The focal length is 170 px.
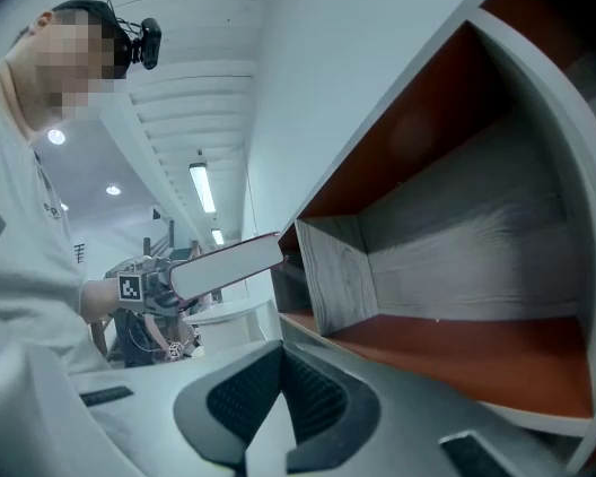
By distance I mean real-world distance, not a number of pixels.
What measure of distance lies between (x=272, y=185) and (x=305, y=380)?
0.937m

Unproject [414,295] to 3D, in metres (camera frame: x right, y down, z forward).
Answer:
(0.175, 0.082, 0.219)

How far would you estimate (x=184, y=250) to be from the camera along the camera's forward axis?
364.0 cm

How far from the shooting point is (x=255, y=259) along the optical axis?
260 mm

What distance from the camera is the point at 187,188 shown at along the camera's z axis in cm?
226.2

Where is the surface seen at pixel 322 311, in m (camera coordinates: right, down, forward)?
(0.039, 0.114, 0.253)

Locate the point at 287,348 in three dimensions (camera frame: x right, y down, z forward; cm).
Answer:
(-0.6, 6.6, 9.1)

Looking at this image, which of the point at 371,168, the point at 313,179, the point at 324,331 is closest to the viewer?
the point at 371,168

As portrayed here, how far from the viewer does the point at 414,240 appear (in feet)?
0.720

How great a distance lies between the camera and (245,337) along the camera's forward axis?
820 mm

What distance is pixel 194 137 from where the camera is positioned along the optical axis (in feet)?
5.063

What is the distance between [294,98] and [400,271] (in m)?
0.652

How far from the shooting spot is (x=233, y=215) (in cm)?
342.4

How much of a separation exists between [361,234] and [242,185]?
2273mm

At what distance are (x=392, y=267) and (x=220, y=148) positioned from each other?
219.8 centimetres

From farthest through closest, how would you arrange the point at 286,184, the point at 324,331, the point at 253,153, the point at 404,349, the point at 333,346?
the point at 253,153, the point at 286,184, the point at 324,331, the point at 333,346, the point at 404,349

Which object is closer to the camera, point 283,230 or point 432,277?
point 432,277

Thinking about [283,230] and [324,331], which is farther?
[283,230]

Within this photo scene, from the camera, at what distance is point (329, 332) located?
246 millimetres

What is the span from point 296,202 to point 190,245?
406.0cm

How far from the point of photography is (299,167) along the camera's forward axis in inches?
22.98

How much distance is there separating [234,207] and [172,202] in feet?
3.914

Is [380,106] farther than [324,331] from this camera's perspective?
No
